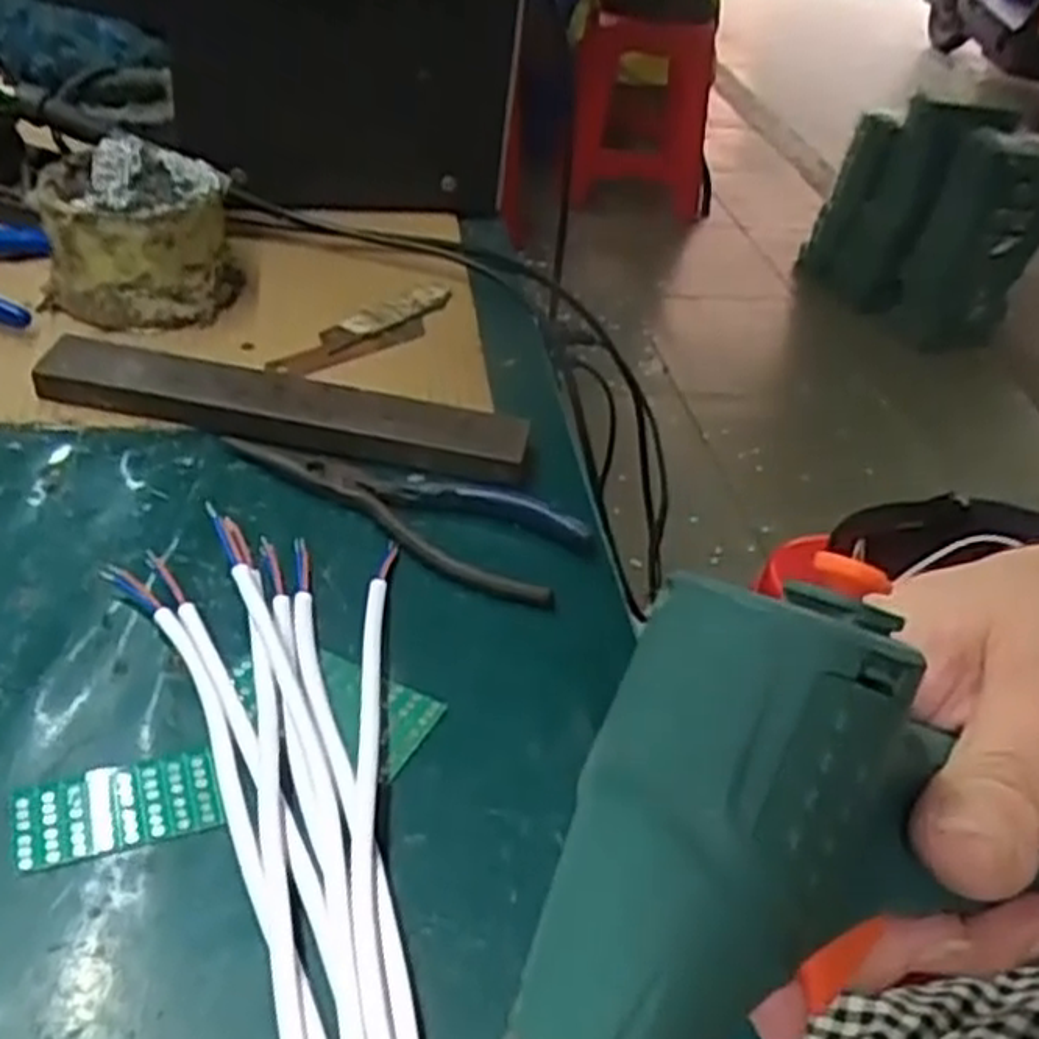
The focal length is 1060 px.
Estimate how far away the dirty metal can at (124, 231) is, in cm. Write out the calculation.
Edge pixels: (30, 200), (224, 199)
Actual size across the view ≈ 9.4 cm
Apparent size = √((224 − 30)² + (200 − 199)²) = 194 px
Depth = focal length × actual size / apparent size = 1060 × 9.4 / 194 = 51.4 cm
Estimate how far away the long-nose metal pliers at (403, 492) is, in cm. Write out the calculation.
Edge pixels: (223, 438), (592, 544)
Actual size across the view ≈ 15.2 cm
Apparent size = √((592 − 223)² + (544 − 438)²) = 384 px
Depth = focal length × actual size / apparent size = 1060 × 15.2 / 384 = 42.0 cm
